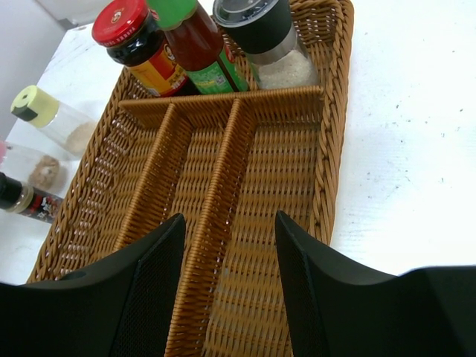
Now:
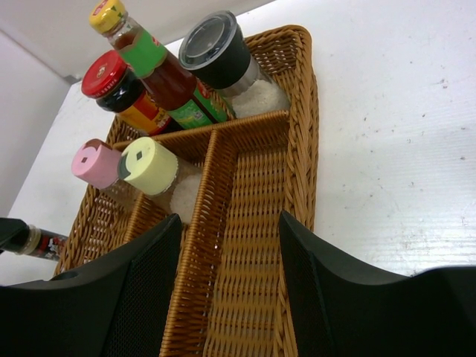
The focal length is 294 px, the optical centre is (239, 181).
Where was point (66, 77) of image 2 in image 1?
[61, 21]
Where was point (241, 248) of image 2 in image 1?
[254, 226]
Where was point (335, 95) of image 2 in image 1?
[366, 77]
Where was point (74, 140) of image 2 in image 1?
[70, 91]
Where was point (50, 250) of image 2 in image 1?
[43, 209]
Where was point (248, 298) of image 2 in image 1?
[258, 278]
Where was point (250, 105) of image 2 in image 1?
[278, 77]
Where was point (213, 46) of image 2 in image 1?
[255, 4]
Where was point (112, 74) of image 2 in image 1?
[130, 21]
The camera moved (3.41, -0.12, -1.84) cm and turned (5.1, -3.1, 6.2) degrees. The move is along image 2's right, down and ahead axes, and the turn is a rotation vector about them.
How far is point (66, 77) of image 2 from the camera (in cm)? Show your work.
In image 1: (61, 21)
Lens distortion: small
Corrected for the turn = (61, 21) rotated by (-5.1, 3.1, -6.2) degrees = (75, 75)
Parallax in x = 75 - 66 = 9 px, too small to triangulate
Estimated depth ≈ 79.5 cm
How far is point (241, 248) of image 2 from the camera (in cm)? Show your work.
In image 1: (254, 226)
Lens distortion: small
Corrected for the turn = (254, 226) rotated by (-5.1, 3.1, -6.2) degrees = (277, 251)
Parallax in x = 277 - 241 = 36 px
Pixels from centre = 277 - 239 = 38 px
Depth = (focal length * move right - pixels from centre * move ahead) / parallax = (294 * 3.41 - 38 * (-1.84)) / 36 = (1002.54 - (-69.92)) / 36 = 1072.46 / 36 = 29.8 cm
